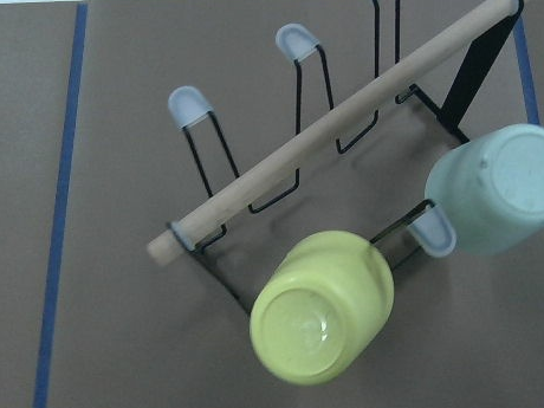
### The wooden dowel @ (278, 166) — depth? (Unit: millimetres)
about 280 millimetres

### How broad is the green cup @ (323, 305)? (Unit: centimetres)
about 5.9 centimetres

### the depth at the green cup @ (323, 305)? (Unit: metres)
about 0.269 metres

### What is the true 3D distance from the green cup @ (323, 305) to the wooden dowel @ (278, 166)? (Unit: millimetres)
about 74 millimetres

